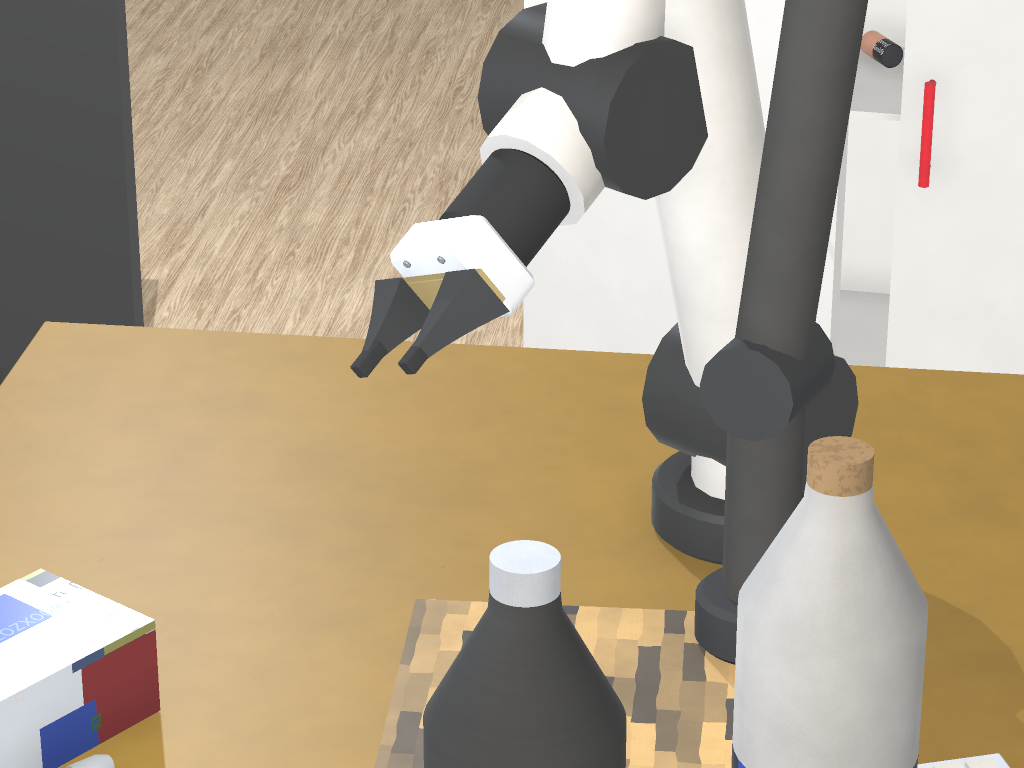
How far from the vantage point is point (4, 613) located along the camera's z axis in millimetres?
1667

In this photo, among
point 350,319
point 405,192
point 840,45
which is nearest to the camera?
point 840,45

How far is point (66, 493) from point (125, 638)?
0.317m

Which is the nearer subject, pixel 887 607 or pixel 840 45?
pixel 887 607

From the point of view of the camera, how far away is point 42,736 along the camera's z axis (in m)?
1.613

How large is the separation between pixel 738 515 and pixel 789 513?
0.099ft

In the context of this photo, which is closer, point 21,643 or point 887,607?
point 887,607

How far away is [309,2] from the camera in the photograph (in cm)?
513.1

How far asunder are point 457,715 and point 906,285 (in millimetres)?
1777

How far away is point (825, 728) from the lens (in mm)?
1308

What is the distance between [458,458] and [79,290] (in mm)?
1658

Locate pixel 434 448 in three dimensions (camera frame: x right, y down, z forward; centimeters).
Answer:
(-5.4, 4.5, 200.7)

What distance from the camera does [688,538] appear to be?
1853 millimetres

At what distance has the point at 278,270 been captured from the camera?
399.6 centimetres

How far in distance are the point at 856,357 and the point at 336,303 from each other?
3.482 ft

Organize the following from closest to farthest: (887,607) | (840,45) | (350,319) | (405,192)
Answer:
(887,607) → (840,45) → (350,319) → (405,192)

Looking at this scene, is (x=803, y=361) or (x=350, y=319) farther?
(x=350, y=319)

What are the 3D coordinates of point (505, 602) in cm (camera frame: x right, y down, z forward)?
(-0.3, 9.1, 120.0)

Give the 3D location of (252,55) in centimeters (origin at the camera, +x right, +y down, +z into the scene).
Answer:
(-44.0, -55.7, 485.8)

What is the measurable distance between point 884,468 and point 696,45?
42.7 cm

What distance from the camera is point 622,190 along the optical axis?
1664 millimetres

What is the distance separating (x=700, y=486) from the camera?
187.1cm

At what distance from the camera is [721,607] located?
5.672ft
